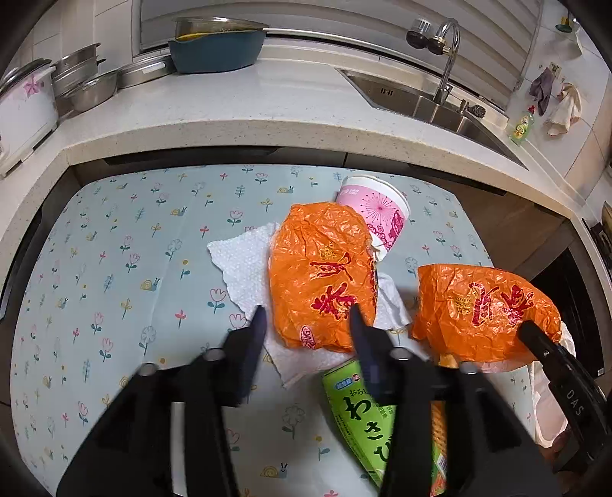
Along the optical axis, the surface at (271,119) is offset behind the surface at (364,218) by 3.9 cm.
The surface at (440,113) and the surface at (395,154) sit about 59.9 cm from each other.
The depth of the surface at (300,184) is 29.7 cm.
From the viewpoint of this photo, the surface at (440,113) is 65.5 cm away.
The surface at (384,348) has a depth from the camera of 8.3 cm.
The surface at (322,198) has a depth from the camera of 28.5 cm.
